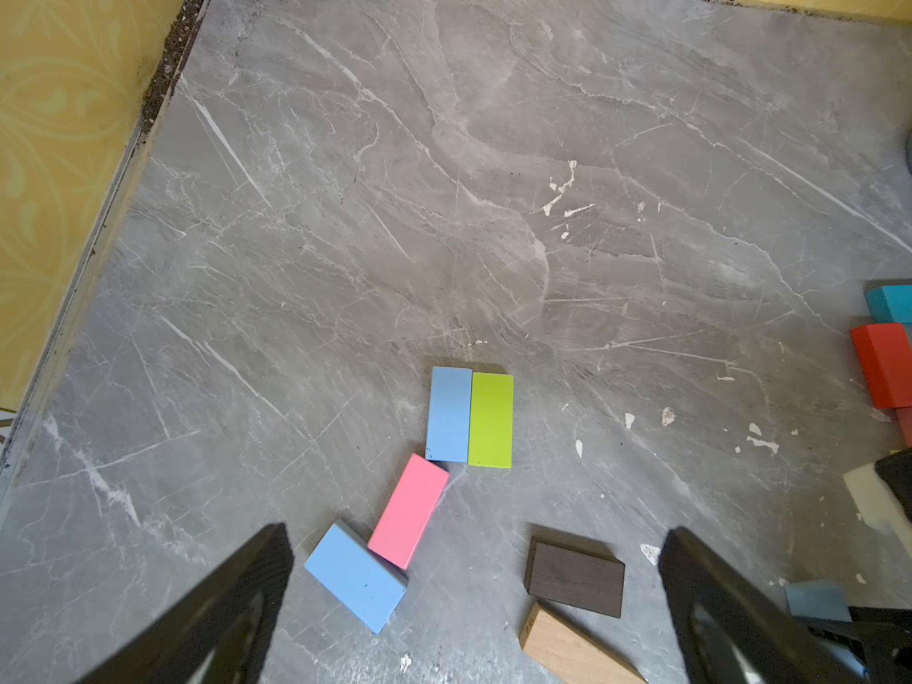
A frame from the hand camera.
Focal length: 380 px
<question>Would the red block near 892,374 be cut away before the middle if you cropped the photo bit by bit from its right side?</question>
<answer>yes</answer>
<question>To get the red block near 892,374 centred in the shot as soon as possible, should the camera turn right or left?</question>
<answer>right</answer>
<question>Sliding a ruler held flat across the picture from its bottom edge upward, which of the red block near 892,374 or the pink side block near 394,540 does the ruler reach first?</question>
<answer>the pink side block</answer>
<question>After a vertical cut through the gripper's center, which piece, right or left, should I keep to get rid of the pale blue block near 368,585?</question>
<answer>right</answer>
